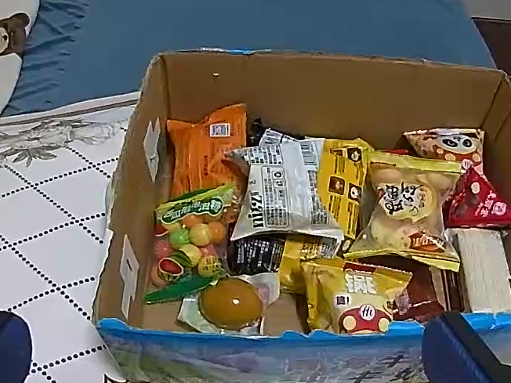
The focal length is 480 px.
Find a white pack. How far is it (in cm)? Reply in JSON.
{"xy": [284, 191], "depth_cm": 34.3}
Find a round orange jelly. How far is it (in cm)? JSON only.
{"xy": [231, 303], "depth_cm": 32.7}
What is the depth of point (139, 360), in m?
0.269
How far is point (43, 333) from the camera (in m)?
0.321
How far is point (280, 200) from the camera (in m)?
0.339
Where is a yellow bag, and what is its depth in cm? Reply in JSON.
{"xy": [409, 204], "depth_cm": 35.2}
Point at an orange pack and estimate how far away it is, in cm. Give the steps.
Pixel: (201, 148)
Edge pixels: (172, 159), (246, 141)
Size in the image = √((246 - 172)² + (159 - 141)²) = 76 px
Real size ≈ 6.3 cm
Distance = focal length × real size / size in the image = 480 × 6.3 / 76 = 39.8 cm
